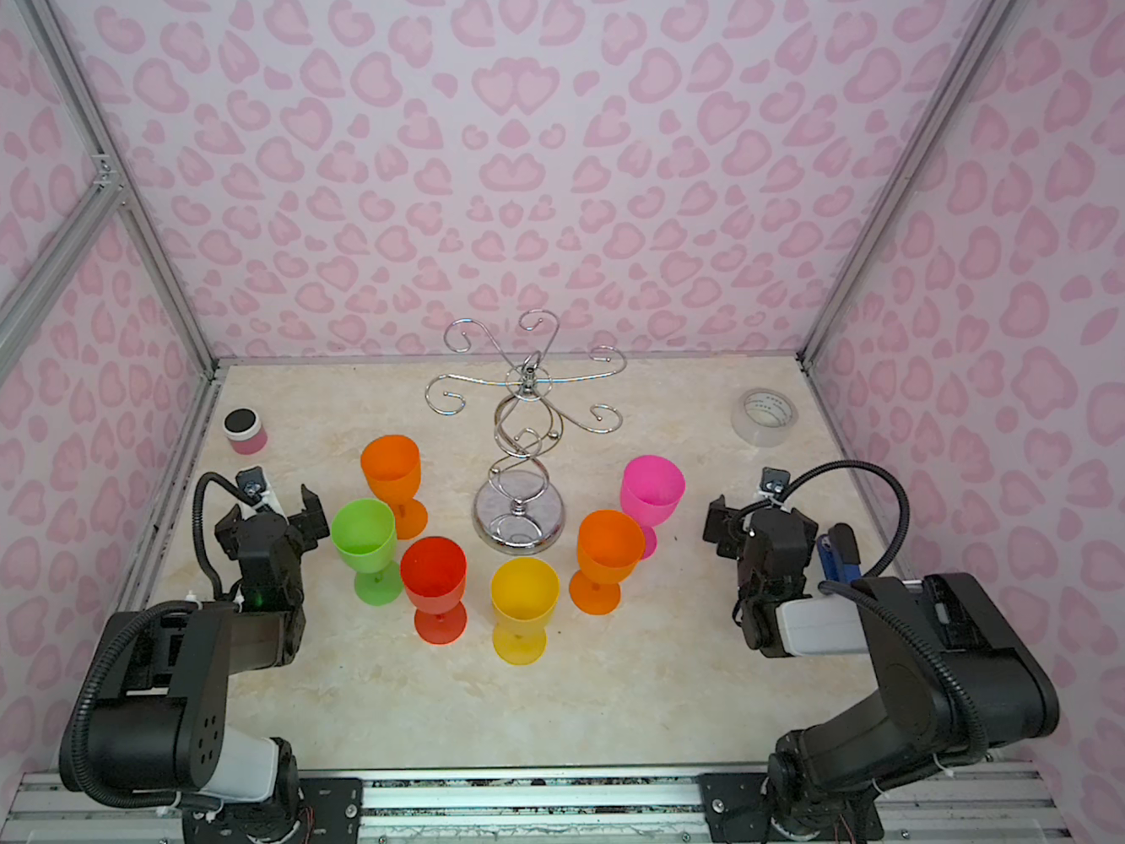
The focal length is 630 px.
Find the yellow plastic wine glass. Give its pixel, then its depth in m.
(525, 591), 0.814 m
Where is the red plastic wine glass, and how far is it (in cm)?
(433, 570), 80.0 cm
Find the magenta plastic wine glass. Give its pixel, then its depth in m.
(651, 487), 0.894 m
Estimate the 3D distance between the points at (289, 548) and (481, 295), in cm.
60.7
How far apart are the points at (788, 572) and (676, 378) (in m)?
0.53
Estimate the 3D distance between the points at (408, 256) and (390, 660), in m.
0.65
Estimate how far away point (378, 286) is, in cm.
114.0
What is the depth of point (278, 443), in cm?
110.7
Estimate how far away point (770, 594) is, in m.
0.74
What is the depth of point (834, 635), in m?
0.61
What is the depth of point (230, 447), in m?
1.09
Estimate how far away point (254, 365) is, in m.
1.23
